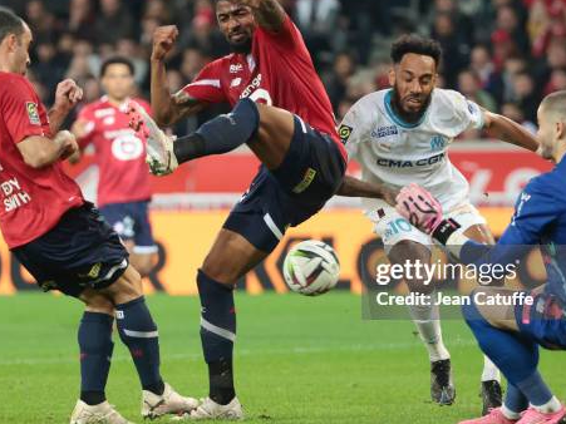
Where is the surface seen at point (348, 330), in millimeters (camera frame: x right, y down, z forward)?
(595, 1081, 27162)

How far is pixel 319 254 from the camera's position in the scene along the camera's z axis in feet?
55.5

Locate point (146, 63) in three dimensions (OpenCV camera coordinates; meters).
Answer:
(-1.85, -2.01, 40.34)

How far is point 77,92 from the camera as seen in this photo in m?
16.0

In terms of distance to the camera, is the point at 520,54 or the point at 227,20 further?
the point at 520,54

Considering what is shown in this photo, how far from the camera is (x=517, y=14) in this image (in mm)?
38850

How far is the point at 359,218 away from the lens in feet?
108

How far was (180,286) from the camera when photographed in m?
33.3

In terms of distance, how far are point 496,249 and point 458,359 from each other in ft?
29.4

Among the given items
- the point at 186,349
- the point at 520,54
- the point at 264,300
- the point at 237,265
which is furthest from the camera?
the point at 520,54

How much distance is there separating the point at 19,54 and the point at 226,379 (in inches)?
87.9

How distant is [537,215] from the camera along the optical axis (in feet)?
45.5

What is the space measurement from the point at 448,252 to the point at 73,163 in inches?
96.9

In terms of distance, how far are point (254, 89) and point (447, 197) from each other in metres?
1.99

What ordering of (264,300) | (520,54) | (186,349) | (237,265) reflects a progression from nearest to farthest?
1. (237,265)
2. (186,349)
3. (264,300)
4. (520,54)

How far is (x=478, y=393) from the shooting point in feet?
62.8

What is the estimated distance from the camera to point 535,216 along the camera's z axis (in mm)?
13880

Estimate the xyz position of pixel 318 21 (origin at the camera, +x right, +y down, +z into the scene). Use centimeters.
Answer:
(47, -254, 3973)

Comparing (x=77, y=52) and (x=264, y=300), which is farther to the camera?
(x=77, y=52)

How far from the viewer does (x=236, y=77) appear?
59.1ft

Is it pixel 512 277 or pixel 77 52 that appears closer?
pixel 512 277

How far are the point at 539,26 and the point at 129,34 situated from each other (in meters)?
5.96

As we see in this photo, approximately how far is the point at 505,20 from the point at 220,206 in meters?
6.60
